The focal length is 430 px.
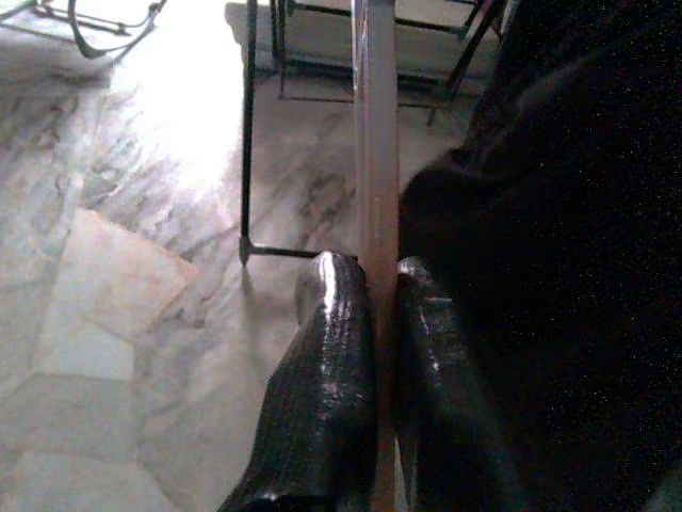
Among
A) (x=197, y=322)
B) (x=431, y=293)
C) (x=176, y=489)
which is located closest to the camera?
(x=431, y=293)

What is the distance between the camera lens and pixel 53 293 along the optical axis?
821 mm

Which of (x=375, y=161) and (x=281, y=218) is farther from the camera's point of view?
(x=281, y=218)

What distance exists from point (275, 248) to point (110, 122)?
632mm

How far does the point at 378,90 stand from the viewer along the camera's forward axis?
0.270ft

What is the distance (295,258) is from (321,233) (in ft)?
0.32

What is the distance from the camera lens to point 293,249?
97.3cm

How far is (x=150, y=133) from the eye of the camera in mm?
1144

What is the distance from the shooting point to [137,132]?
113.9 cm

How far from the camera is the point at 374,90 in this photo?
8.2 cm

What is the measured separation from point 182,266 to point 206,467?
0.40m

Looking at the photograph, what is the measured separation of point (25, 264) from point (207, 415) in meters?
0.48

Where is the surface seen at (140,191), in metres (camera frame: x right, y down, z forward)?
(-0.472, -0.143, 1.012)

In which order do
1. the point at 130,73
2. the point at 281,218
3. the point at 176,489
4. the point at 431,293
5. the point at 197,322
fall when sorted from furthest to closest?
1. the point at 130,73
2. the point at 281,218
3. the point at 197,322
4. the point at 176,489
5. the point at 431,293

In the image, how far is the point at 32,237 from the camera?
2.915ft

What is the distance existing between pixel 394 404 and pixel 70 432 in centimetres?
79.0

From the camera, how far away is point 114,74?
1.28m

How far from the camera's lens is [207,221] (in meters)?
0.98

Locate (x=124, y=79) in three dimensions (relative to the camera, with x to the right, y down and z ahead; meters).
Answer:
(-0.643, -0.512, 1.274)

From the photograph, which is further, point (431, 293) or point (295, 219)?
point (295, 219)

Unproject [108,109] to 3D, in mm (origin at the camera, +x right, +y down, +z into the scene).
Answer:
(-638, -392, 1178)

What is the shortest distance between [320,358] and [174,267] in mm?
904

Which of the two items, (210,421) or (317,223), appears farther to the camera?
(317,223)
